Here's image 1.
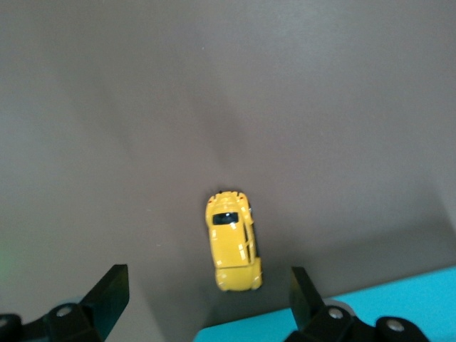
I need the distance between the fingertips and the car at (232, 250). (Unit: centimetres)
around 10 cm
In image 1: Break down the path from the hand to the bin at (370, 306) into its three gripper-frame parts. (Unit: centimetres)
14 cm right / 7 cm down / 7 cm forward
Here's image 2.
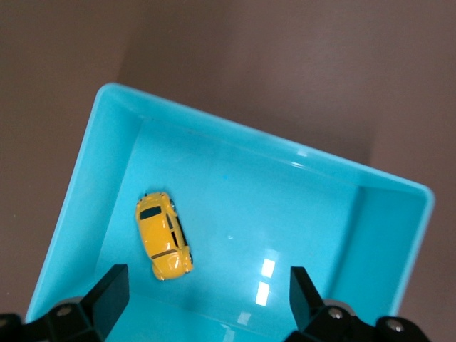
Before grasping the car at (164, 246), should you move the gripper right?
no
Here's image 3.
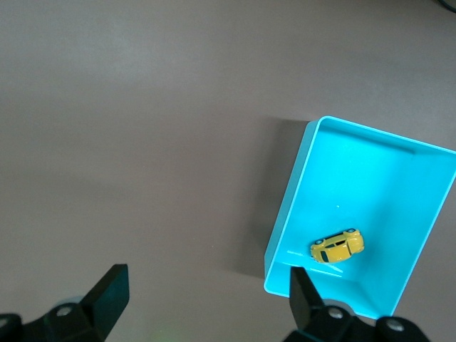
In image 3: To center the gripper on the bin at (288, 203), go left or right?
right
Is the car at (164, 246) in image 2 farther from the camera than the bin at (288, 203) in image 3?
no
